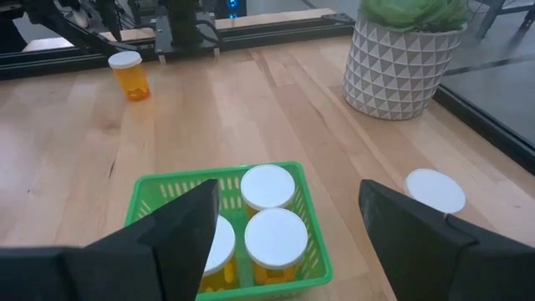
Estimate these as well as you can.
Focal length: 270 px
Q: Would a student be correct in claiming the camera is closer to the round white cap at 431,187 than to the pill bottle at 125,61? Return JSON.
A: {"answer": "yes"}
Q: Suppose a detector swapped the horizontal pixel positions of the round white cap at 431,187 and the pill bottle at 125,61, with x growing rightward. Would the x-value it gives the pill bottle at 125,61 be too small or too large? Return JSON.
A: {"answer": "too large"}
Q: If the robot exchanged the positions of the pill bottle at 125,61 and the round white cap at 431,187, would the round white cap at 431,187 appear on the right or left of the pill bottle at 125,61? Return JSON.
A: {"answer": "left"}
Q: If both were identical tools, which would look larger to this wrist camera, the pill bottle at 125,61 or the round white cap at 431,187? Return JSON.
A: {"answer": "the round white cap"}
